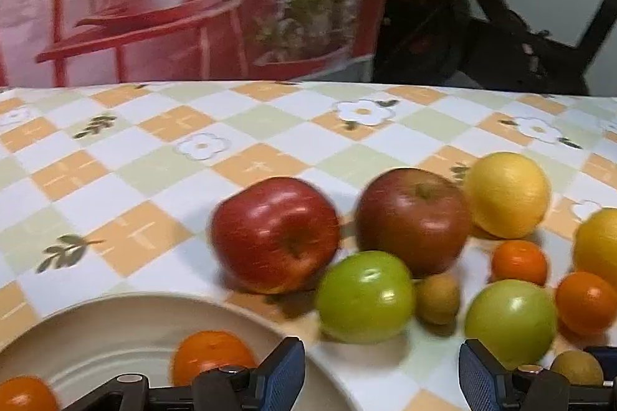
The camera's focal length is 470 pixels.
Question: Would the plate near [96, 341] appear on the right or left if this photo were shown mirrored?
Answer: right

Question: After a quarter turn to the left, which edge would the plate near [96, 341] be closer to, the bottom or top?
Answer: bottom

